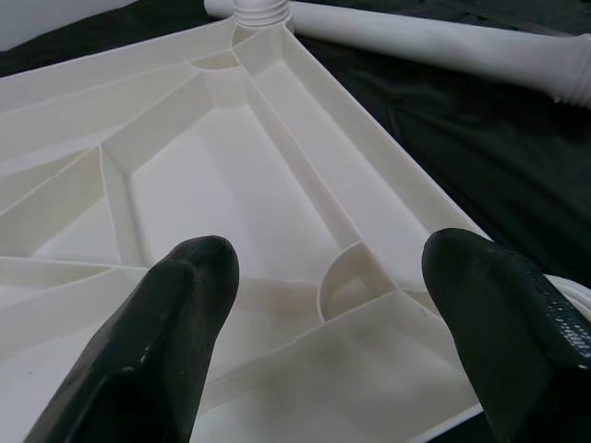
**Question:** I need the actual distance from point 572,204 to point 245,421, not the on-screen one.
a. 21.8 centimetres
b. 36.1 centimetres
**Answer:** a. 21.8 centimetres

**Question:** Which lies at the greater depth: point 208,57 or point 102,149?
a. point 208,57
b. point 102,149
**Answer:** a. point 208,57

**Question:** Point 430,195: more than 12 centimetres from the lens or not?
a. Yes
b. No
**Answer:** a. Yes

